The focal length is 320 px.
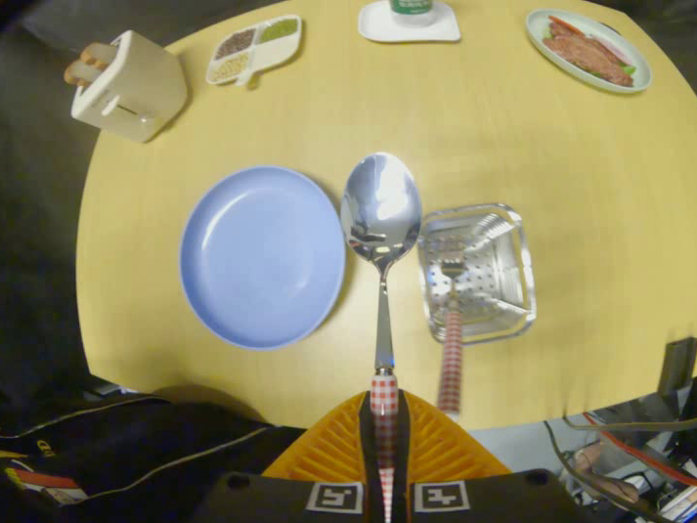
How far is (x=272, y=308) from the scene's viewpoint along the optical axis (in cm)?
33.1

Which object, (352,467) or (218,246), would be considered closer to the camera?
(352,467)

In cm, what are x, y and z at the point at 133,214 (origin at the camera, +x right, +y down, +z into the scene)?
(-34.2, -8.6, 41.8)

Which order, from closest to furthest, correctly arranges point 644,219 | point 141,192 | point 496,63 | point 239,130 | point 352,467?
point 352,467, point 644,219, point 496,63, point 239,130, point 141,192

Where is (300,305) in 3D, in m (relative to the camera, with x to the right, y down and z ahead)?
(-0.049, 0.050, 0.319)

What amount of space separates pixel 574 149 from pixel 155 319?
0.57 meters

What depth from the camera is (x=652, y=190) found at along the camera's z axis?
0.23 m

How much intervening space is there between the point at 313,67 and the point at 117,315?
50.7 cm

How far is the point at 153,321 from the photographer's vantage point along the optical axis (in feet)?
1.25

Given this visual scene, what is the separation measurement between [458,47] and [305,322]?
1.413 ft

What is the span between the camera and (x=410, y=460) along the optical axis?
8.1 cm

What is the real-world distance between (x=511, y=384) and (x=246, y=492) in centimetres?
28.1

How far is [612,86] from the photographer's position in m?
0.24

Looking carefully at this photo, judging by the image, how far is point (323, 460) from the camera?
8.3 centimetres

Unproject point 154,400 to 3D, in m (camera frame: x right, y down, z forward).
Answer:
(-0.247, 0.190, 0.307)

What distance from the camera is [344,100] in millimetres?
342

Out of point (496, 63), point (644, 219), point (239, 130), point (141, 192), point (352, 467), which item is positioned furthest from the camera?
point (141, 192)

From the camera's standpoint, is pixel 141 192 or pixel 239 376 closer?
pixel 239 376

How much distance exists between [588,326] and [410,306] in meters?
0.18

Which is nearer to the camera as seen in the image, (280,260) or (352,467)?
(352,467)

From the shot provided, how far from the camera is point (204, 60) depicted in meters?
0.43

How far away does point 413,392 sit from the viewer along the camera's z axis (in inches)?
11.30

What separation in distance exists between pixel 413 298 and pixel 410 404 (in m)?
0.18
